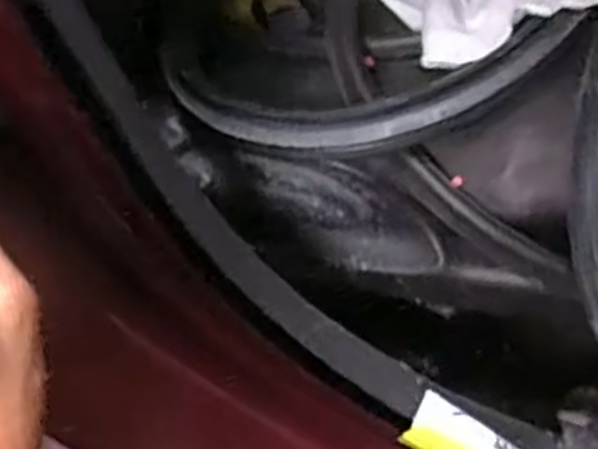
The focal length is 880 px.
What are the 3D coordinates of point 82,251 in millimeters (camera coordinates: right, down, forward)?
(-104, 13, 423)

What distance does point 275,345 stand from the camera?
47.0cm

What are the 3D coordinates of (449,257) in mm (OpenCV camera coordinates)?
(94, 21, 547)

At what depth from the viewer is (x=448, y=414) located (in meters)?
0.505

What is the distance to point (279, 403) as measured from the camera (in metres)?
0.479

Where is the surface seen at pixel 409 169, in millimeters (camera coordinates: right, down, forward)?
(60, -29, 476)

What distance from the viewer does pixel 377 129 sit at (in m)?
0.461

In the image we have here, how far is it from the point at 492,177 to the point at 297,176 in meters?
0.120

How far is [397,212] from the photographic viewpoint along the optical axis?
54.9 cm

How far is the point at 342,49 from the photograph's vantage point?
506mm

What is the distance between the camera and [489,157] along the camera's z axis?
467mm

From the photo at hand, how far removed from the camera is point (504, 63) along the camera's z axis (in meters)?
0.455

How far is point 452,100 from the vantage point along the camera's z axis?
0.451m

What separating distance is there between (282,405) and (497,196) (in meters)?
0.162
